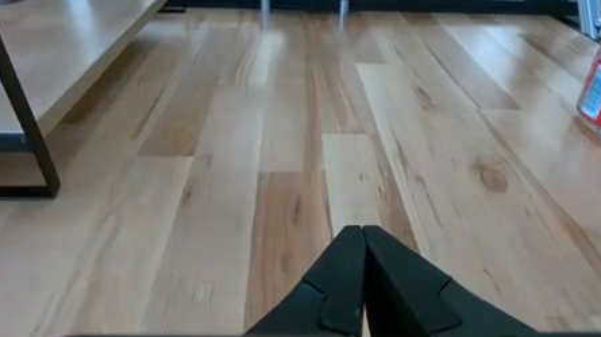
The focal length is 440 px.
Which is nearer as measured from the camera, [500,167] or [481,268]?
[481,268]

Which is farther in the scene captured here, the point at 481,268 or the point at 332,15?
the point at 332,15

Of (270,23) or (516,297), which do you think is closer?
(516,297)

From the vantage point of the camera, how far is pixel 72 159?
297 mm

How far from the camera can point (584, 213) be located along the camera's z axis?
0.252m

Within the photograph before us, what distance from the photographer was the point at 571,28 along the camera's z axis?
57.4 cm

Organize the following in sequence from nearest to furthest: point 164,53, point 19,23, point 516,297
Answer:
point 516,297, point 19,23, point 164,53

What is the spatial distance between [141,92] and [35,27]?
0.102 meters

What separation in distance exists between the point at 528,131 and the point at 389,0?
1.159 feet

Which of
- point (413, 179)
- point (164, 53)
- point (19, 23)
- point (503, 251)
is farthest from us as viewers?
point (164, 53)

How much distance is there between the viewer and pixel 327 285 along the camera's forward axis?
0.238 feet

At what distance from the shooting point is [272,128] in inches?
13.13

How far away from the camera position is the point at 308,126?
338mm

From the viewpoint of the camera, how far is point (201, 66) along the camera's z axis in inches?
17.10

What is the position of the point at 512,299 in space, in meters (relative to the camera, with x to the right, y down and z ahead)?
(0.101, 0.062, 0.200)

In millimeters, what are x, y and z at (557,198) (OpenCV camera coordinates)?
(161, 19, 265)

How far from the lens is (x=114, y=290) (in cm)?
20.6

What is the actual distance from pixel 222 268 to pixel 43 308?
0.257 feet

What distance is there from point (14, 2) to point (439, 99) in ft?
1.378

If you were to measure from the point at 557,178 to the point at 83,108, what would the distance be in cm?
35.8

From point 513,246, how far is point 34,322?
23.3 centimetres

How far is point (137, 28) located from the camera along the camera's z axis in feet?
1.347

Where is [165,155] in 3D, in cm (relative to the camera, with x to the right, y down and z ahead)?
(-9.1, -0.9, 30.1)
